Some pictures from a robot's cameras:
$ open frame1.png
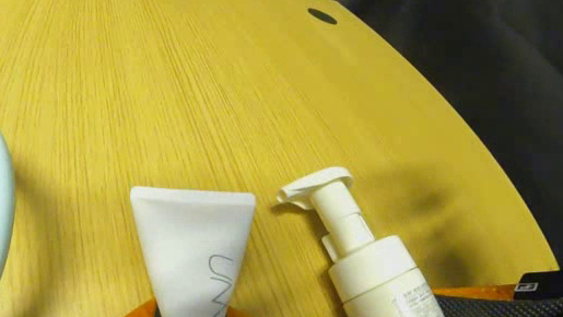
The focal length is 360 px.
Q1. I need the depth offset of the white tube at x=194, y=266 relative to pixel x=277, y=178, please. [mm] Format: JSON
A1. {"result_mm": -106}

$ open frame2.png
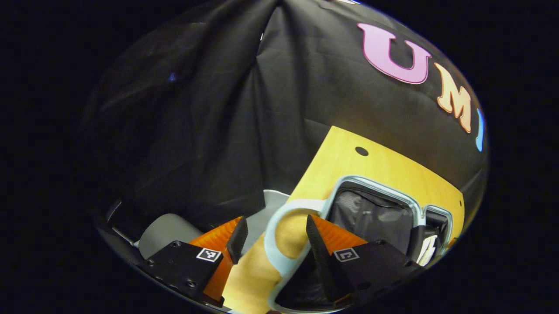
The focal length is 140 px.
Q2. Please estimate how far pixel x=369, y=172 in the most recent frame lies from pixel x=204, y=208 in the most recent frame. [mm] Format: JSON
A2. {"result_mm": 739}

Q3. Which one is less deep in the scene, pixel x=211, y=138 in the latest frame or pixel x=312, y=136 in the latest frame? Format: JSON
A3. {"result": "pixel x=211, y=138 in the latest frame"}

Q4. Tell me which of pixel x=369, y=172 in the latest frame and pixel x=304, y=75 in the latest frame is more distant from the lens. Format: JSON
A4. {"result": "pixel x=304, y=75 in the latest frame"}

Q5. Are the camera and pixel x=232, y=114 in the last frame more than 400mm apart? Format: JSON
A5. {"result": true}

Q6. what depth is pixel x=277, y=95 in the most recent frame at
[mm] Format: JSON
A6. {"result_mm": 570}

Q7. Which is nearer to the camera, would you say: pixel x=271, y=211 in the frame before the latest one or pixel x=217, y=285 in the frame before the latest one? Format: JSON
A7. {"result": "pixel x=217, y=285 in the frame before the latest one"}

